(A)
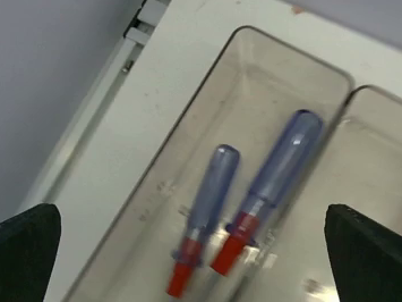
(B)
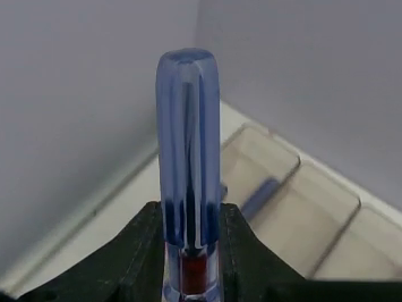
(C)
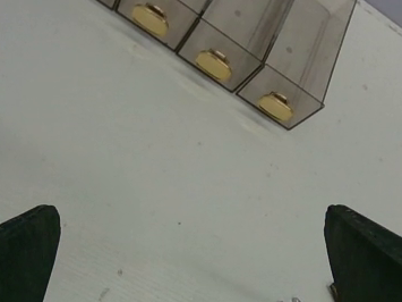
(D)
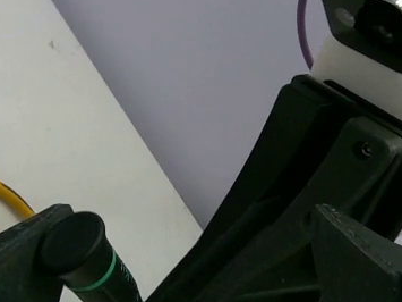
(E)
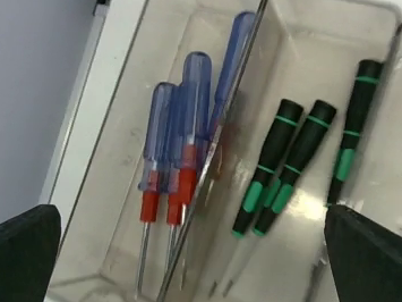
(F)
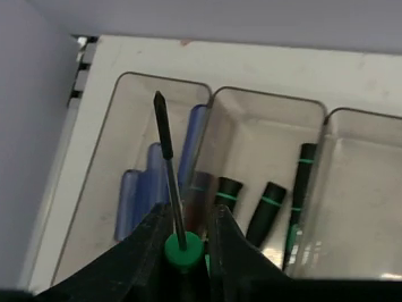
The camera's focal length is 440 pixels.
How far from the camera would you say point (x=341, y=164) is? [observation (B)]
It's about 556 millimetres away.
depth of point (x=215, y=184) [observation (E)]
About 293 millimetres from the camera.
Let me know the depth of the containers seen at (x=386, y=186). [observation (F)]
300 millimetres.
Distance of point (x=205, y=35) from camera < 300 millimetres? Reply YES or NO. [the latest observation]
NO.
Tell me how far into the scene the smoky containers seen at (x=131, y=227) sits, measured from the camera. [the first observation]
The depth is 285 millimetres.
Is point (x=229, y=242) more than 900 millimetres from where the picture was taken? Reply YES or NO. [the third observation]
NO.
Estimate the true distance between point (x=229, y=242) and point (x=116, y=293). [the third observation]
About 120 millimetres, straight-line.
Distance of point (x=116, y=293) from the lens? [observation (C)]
Roughly 370 millimetres.
